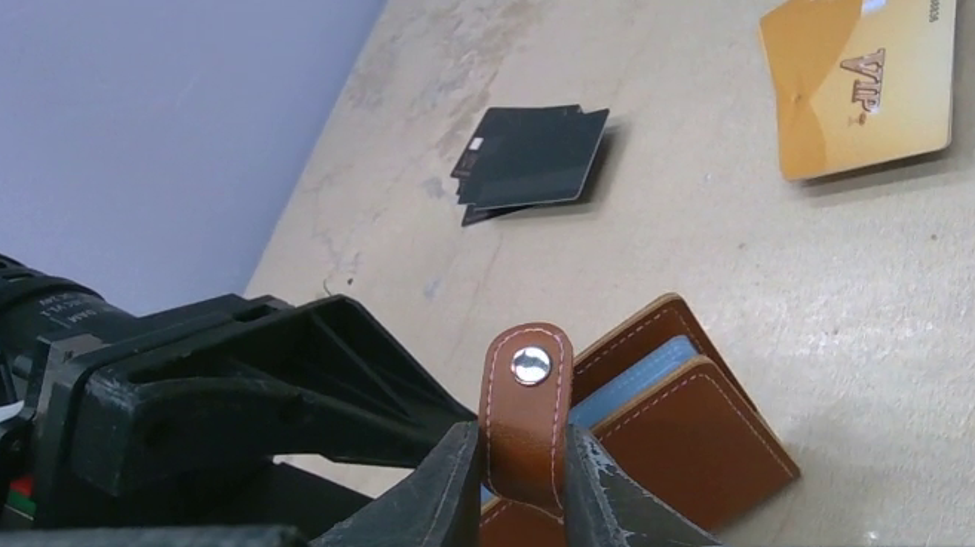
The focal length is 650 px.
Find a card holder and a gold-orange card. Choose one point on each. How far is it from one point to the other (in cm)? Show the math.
Card holder: at (689, 438), depth ≈ 16.9 cm
Gold-orange card: at (859, 40), depth ≈ 24.1 cm
Gap in the image plane ≈ 16.1 cm
Depth gap = 24.1 - 16.9 = 7.2 cm
Total distance = sqrt(gap in the image plane^2 + depth gap^2) = sqrt(16.1^2 + 7.2^2) = 17.6 cm
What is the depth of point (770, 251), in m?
0.245
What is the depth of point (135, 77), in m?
0.652
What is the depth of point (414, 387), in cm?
21.0
